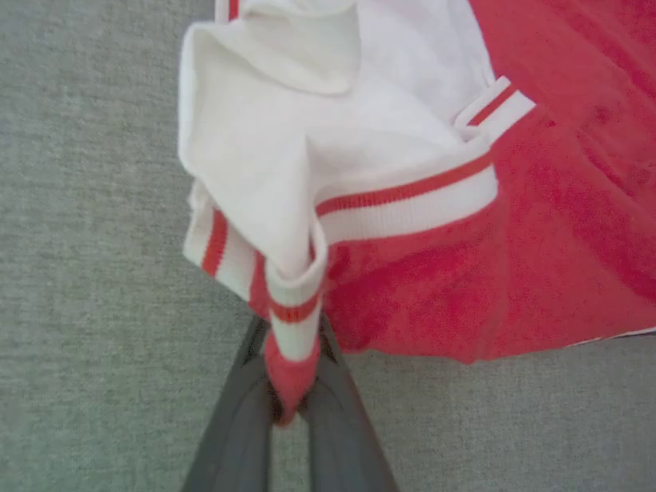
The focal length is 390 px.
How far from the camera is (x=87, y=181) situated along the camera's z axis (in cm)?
10.0

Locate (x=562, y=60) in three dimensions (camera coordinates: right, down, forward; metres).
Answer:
(0.111, -0.088, 0.190)

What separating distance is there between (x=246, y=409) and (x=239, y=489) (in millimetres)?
13

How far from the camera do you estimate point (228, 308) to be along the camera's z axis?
0.107m

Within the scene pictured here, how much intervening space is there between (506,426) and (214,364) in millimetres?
102

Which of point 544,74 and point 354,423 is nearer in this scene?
point 354,423

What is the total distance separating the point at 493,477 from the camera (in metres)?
0.133

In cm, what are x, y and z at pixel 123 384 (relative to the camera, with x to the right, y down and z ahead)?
(-5.1, 3.4, 9.5)

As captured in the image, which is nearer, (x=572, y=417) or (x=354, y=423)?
(x=354, y=423)

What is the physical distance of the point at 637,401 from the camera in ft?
0.534

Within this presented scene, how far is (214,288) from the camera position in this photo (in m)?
0.107

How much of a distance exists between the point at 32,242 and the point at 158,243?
30 mm

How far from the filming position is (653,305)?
170 mm

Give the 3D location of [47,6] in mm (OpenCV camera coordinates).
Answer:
(-82, -70, 107)

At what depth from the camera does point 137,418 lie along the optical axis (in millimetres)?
95

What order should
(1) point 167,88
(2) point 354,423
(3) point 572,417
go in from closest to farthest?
(2) point 354,423 < (1) point 167,88 < (3) point 572,417

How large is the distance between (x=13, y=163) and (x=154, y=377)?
2.57 inches

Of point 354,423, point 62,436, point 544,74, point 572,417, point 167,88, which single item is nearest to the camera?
point 354,423

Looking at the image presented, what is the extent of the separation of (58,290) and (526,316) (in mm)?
145

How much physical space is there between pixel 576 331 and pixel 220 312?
0.129m

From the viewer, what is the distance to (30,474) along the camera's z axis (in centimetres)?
8.5

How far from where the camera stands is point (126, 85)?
0.110m

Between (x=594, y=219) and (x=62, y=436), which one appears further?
(x=594, y=219)
